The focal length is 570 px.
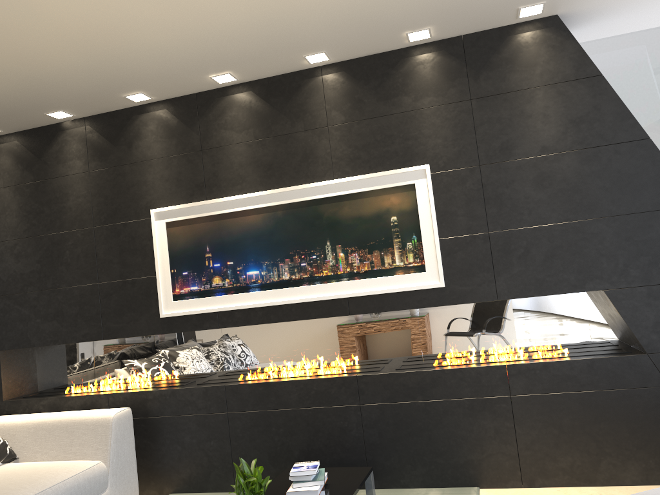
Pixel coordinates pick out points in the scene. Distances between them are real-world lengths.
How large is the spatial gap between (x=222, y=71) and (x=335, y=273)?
1.58m

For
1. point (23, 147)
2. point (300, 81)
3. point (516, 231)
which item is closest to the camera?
point (516, 231)

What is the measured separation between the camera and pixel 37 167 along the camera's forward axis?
15.0ft

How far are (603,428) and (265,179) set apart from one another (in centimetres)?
269

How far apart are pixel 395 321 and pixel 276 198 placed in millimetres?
1230

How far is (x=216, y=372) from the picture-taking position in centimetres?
449

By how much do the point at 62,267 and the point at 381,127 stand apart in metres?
2.70

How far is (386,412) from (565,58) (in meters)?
2.52

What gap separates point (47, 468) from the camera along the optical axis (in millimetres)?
3513

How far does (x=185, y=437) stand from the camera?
4.13 metres

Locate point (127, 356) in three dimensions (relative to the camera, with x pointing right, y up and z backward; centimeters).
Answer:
(-167, -90, -470)

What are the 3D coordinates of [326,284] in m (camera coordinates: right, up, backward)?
(-0.02, -0.25, -3.89)

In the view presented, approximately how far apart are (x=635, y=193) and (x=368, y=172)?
1.64 m

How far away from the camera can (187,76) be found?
3.90 m

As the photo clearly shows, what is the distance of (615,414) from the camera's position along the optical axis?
3.41 meters

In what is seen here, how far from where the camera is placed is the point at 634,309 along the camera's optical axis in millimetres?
3406

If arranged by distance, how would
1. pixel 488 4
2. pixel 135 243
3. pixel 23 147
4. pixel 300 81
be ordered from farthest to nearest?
1. pixel 23 147
2. pixel 135 243
3. pixel 300 81
4. pixel 488 4

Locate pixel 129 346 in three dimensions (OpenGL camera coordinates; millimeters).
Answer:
(-1646, -814, -4701)

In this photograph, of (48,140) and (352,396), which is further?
(48,140)

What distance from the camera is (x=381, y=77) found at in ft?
12.7

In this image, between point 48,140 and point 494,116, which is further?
point 48,140

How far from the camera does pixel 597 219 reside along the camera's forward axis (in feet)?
11.4

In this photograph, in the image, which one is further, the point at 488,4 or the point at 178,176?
the point at 178,176
